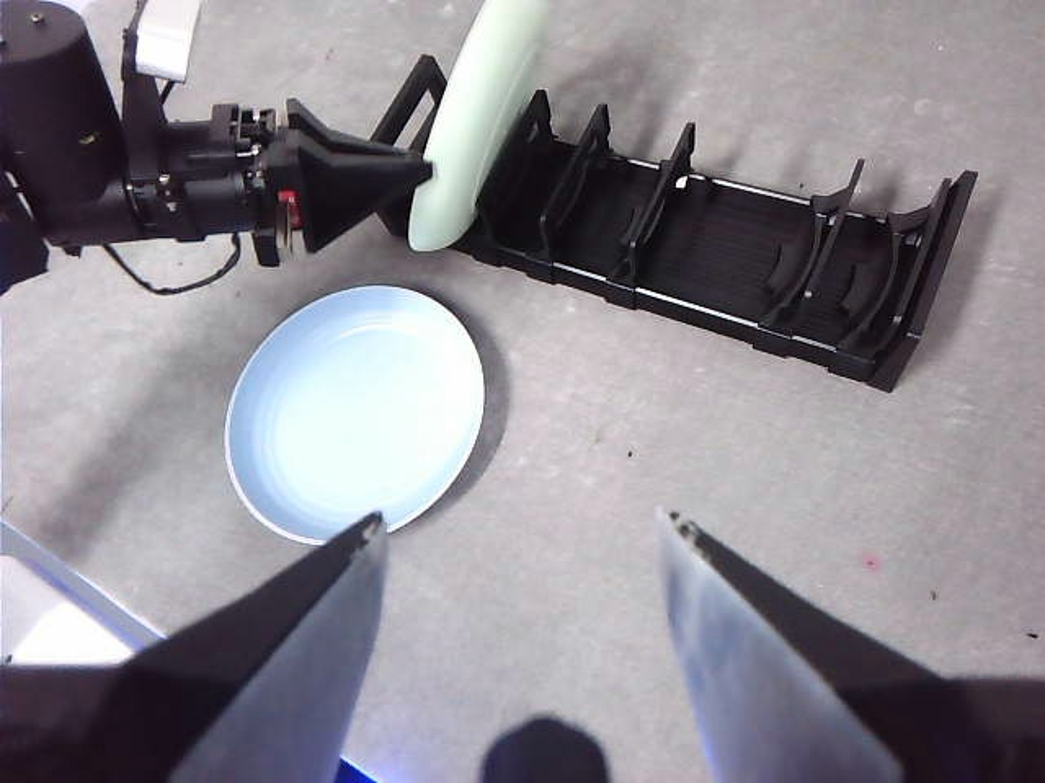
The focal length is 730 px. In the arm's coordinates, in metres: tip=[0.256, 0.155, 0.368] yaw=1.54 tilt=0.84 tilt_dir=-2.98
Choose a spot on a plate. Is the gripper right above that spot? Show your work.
Plate: at (472, 113)
Going straight down, the gripper lands at: (646, 679)
Offset right in the image ≈ -0.072 m
Offset up in the image ≈ 0.291 m
Image right, in the arm's axes = (cos(yaw), sin(yaw)) = (cos(1.54), sin(1.54)) = (0.031, 1.000)
Image up, in the arm's axes = (-sin(yaw), cos(yaw)) = (-1.000, 0.031)
Move = offset right × image right + offset up × image up = -0.072 × (0.031, 1.000) + 0.291 × (-1.000, 0.031) = (-0.293, -0.063) m
Target = tip + move = (0.256, 0.155) + (-0.293, -0.063) = (-0.037, 0.092) m
Distance to move = √((-0.293)² + (-0.063)²) = 0.300 m
Lined up (within 0.02 m)? 0.300 ≥ 0.02, so no
